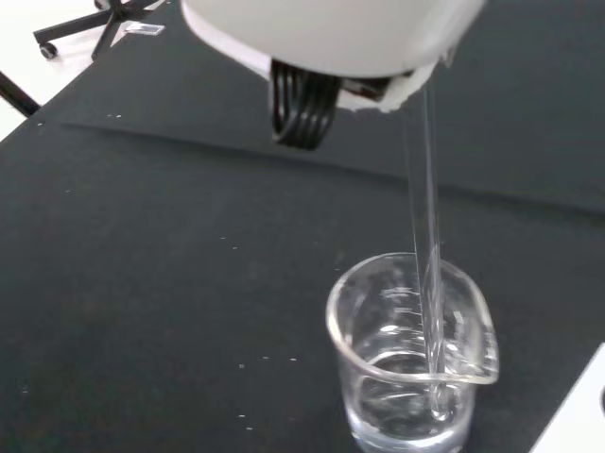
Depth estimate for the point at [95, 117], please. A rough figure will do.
56 centimeters from the camera.
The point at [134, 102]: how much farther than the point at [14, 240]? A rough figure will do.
About 12 centimeters further away.
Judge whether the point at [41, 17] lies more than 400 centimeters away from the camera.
No
